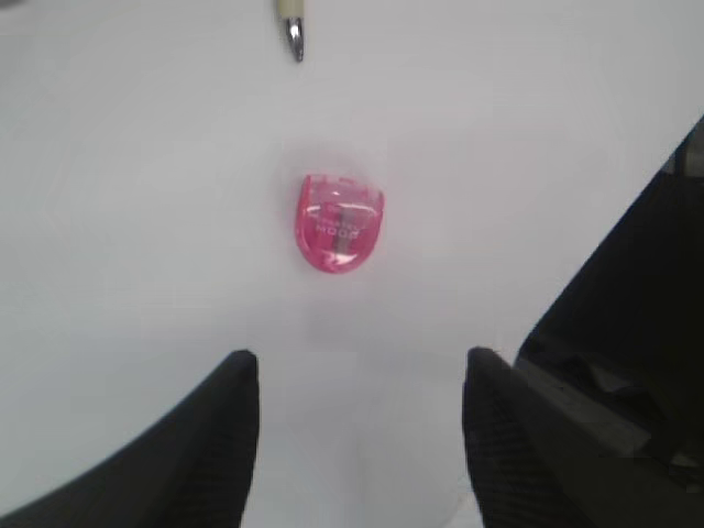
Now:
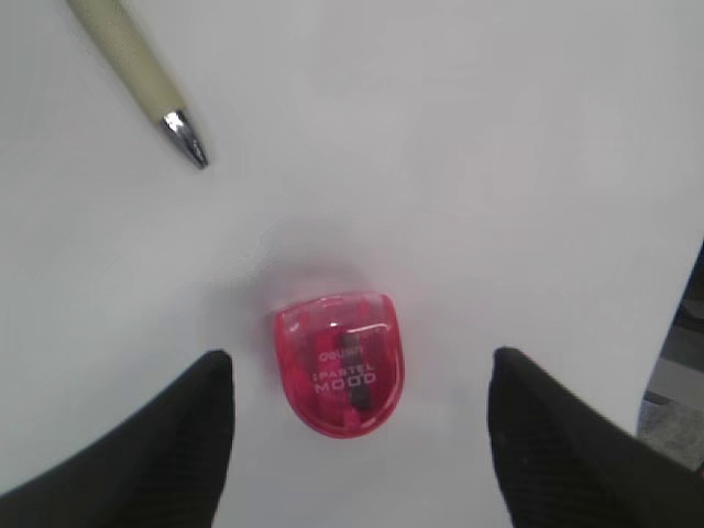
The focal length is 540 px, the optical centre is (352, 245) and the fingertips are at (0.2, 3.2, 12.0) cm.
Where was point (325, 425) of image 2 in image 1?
[313, 255]
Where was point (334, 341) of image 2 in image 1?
[338, 206]
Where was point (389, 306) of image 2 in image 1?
[382, 200]
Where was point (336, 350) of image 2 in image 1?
[337, 211]
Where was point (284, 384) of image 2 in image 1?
[296, 221]
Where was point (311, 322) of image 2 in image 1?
[329, 189]
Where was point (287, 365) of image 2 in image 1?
[303, 210]
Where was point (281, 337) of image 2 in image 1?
[306, 190]
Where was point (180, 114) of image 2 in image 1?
[299, 23]
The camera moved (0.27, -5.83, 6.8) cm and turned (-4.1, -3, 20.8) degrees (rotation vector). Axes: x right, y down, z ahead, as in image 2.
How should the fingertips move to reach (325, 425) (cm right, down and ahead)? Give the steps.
Match in image 1: (313, 255)
Lens distortion: small
With the camera's turn undone = (313, 255) rotated by (4.1, 3, -20.8) degrees = (340, 225)
Parallax in y = 225 - 425 = -200 px
Pixels from centre = 225 - 245 = -20 px
Depth = (focal length × move down - pixels from centre × move ahead) / parallax = (540 × (-5.83) - (-20) × 6.8) / (-200) = (-3148.2 - (-136)) / (-200) = -3012.2 / (-200) = 15.1 cm
Right of the camera = (x - centre x) × depth / focal length = (325 - 352) × 15.1 / 540 = -0.8 cm
Down from the camera = (y - centre y) × depth / focal length = (425 - 245) × 15.1 / 540 = 5.0 cm
Offset = (right, down, depth) - fingertips = (-0.8, 5.0, 15.1) - (0.2, 3.2, 12.0) = (-1.0, 1.8, 3.1) cm
Between the fingers? no
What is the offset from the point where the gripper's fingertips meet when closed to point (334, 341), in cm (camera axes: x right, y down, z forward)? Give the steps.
Match in image 1: (338, 206)
Lens distortion: small
With the camera's turn undone = (338, 206) rotated by (4.1, 3, -20.8) degrees = (346, 170)
Parallax in y = 170 - 341 = -171 px
Pixels from centre = 170 - 245 = -75 px
Depth = (focal length × move down - pixels from centre × move ahead) / parallax = (540 × (-5.83) - (-75) × 6.8) / (-171) = (-3148.2 - (-510)) / (-171) = -2638.2 / (-171) = 15.4 cm
Right of the camera = (x - centre x) × depth / focal length = (334 - 352) × 15.4 / 540 = -0.5 cm
Down from the camera = (y - centre y) × depth / focal length = (341 - 245) × 15.4 / 540 = 2.7 cm
Offset = (right, down, depth) - fingertips = (-0.5, 2.7, 15.4) - (0.2, 3.2, 12.0) = (-0.7, -0.5, 3.4) cm
Between the fingers? no
